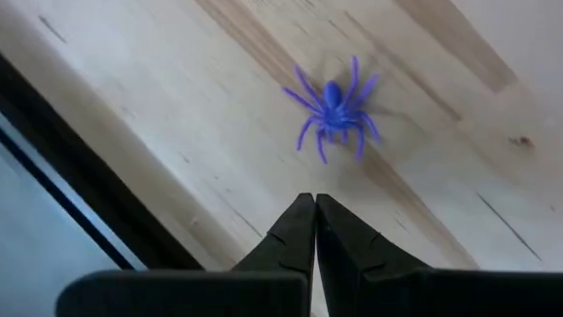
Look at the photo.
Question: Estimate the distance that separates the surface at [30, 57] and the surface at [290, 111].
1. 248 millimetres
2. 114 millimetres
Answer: 2

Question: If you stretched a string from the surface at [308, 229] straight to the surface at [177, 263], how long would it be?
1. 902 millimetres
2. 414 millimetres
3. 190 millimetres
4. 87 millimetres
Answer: 4

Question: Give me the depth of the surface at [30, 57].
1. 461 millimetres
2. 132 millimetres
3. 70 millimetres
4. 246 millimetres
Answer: 2

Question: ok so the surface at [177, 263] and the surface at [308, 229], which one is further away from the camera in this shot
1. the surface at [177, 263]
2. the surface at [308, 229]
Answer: 1

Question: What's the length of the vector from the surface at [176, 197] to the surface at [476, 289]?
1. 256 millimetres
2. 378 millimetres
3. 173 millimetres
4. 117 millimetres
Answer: 4

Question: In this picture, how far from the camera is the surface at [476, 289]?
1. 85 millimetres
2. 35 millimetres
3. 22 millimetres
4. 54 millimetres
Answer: 2

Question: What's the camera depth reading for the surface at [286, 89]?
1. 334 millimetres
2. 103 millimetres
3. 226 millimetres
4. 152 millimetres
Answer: 2

